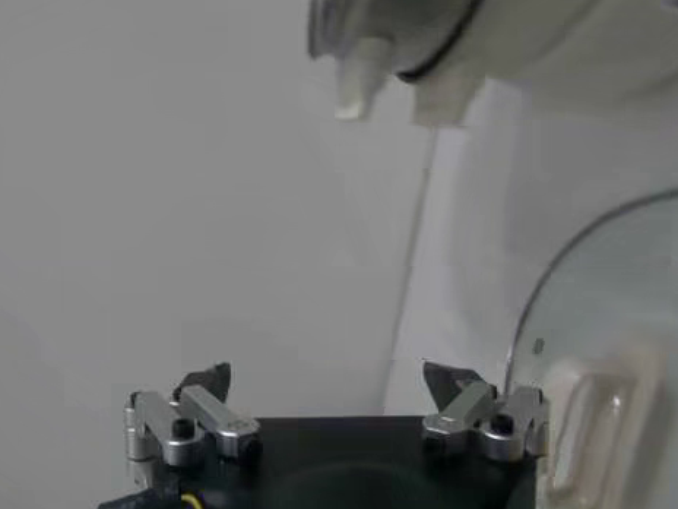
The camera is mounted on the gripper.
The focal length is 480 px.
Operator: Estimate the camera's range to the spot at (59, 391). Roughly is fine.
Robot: 66 cm
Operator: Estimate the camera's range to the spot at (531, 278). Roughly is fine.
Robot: 42 cm
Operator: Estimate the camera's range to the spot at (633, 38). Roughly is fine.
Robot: 27 cm
